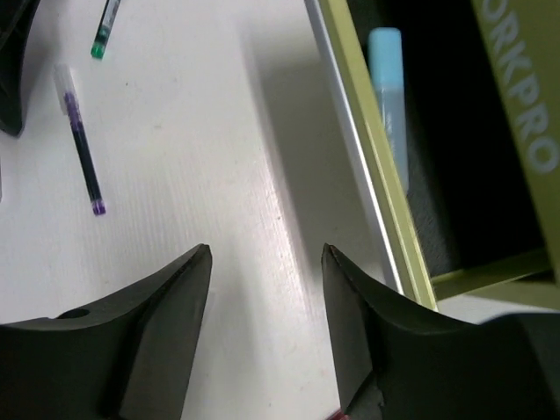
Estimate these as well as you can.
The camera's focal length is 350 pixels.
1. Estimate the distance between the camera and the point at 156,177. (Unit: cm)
approximately 30.9 centimeters
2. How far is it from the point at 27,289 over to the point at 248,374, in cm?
approximately 20.0 centimeters
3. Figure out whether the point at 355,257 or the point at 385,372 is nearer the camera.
the point at 385,372
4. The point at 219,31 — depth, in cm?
approximately 33.5 centimeters
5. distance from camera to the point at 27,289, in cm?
approximately 28.5 centimeters
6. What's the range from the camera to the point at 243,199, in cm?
approximately 31.4 centimeters
